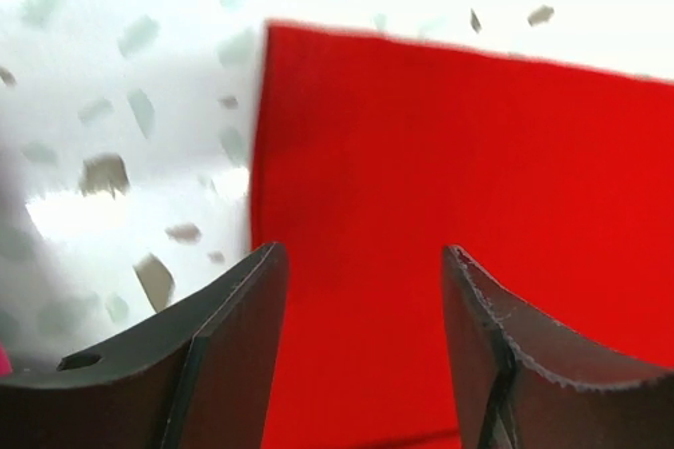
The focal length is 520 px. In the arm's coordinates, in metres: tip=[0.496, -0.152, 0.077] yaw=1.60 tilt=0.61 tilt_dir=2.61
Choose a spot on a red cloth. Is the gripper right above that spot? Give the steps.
Red cloth: pixel (639, 206)
Where the gripper would land: (312, 181)
Gap right in the picture ≈ 0.177 m
Gap up in the picture ≈ -0.038 m
Picture right, in the arm's axes = (cos(yaw), sin(yaw)) = (cos(1.60), sin(1.60)) = (-0.029, 1.000)
Picture up, in the arm's axes = (-sin(yaw), cos(yaw)) = (-1.000, -0.029)
Move = gap right × picture right + gap up × picture up = 0.177 × (-0.029, 1.000) + (-0.038) × (-1.000, -0.029) = (0.033, 0.178) m
Goal = tip + move = (0.496, -0.152) + (0.033, 0.178) = (0.529, 0.026) m
Length of the move = √(0.033² + 0.178²) = 0.181 m
Lined up (within 0.02 m)? 0.181 ≥ 0.02, so no
